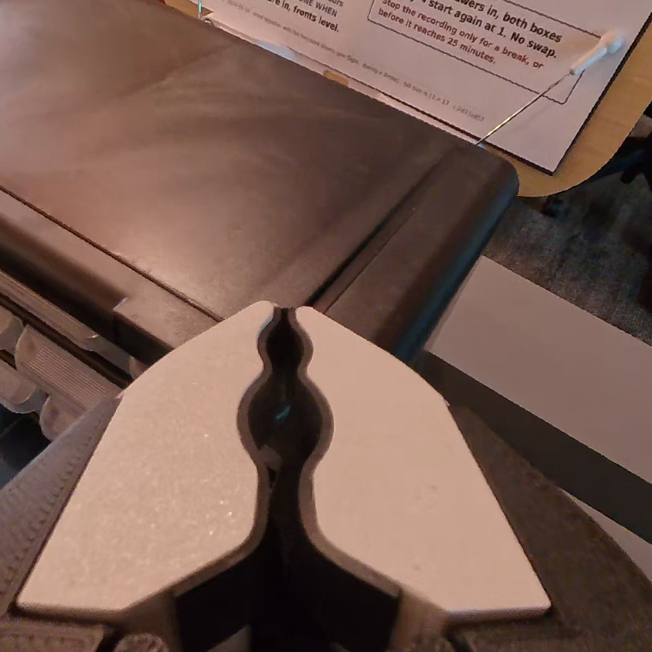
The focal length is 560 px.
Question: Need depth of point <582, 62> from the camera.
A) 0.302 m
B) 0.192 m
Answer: A

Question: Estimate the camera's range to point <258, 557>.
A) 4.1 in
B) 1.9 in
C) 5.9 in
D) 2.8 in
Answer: D

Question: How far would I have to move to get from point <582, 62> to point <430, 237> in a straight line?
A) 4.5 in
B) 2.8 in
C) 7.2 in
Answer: C

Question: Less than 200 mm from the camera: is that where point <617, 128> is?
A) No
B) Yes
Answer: A

